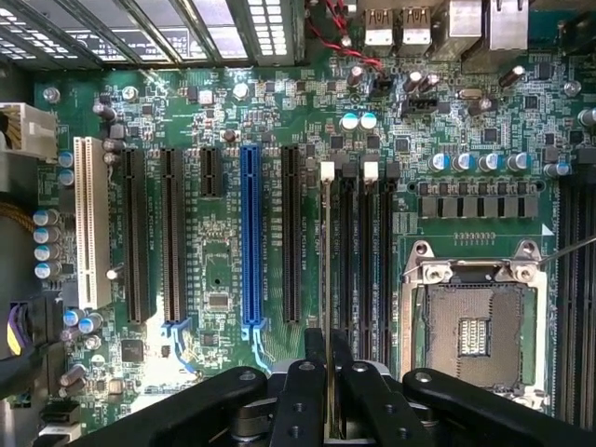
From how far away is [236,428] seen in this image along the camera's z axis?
0.09 meters

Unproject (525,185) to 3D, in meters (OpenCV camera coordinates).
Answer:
(0.118, -0.022, 0.188)

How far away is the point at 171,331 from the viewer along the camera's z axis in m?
0.18

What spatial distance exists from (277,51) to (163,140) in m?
0.07

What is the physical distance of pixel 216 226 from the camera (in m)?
0.19

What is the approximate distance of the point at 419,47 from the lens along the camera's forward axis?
17.4 cm

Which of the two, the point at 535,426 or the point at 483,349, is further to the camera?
the point at 483,349

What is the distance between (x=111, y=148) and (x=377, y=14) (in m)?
0.14

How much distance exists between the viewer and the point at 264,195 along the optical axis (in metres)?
0.19

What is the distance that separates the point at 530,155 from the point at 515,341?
97 mm

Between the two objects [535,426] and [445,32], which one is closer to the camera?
[535,426]

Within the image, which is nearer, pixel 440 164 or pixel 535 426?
pixel 535 426

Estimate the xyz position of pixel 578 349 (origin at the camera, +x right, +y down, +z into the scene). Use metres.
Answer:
(0.149, 0.065, 0.192)

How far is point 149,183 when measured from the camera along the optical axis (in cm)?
19.3

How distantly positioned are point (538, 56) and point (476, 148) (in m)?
0.06

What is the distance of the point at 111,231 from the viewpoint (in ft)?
0.63

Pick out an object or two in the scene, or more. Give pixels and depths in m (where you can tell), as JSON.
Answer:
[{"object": "motherboard", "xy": [223, 270], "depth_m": 0.194}, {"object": "white end latches", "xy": [329, 170], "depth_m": 0.173}, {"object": "empty processor socket", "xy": [474, 327], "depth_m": 0.191}, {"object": "ram", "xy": [327, 279]}]

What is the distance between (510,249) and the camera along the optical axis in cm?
19.0
